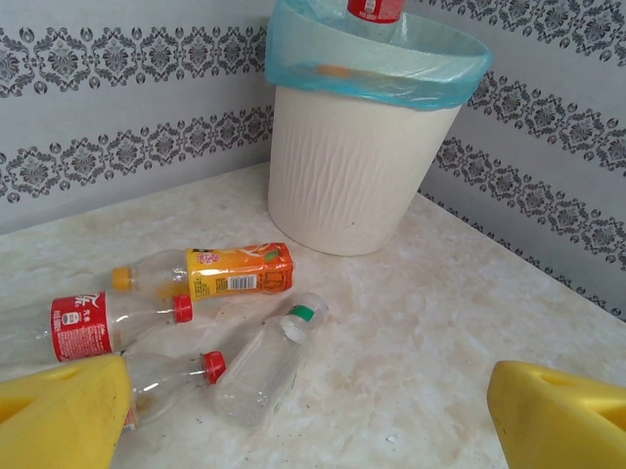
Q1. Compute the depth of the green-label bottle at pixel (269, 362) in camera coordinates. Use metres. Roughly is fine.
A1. 0.37 metres.

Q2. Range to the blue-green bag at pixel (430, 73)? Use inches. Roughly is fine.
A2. 16 inches.

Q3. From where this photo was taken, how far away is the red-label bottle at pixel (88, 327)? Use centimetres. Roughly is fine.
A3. 35 centimetres.

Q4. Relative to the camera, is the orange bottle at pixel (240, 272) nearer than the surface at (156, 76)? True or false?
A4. True.

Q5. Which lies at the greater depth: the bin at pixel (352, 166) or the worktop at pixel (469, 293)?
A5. The worktop.

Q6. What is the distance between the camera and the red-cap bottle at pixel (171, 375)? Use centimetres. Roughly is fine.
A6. 35 centimetres.

